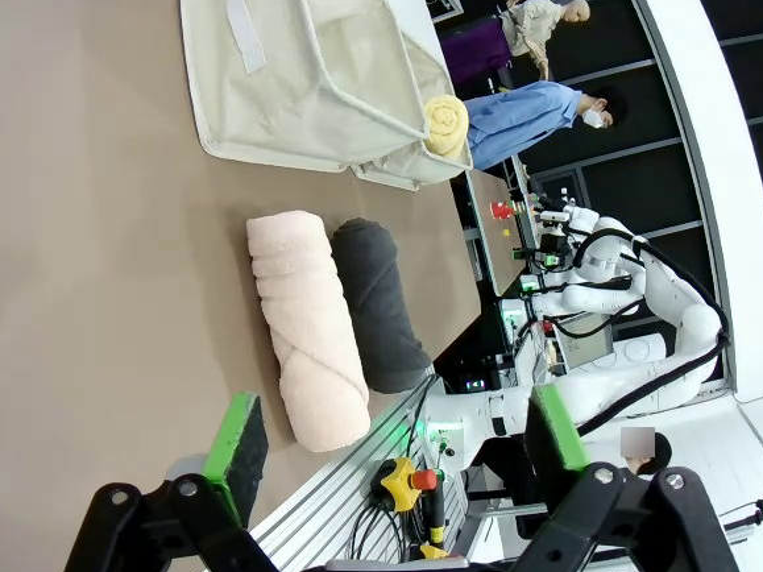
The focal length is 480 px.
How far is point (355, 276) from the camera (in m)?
0.54
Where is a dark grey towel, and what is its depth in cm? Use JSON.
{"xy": [394, 360], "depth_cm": 54.0}
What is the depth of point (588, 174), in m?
3.96
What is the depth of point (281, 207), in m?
0.50
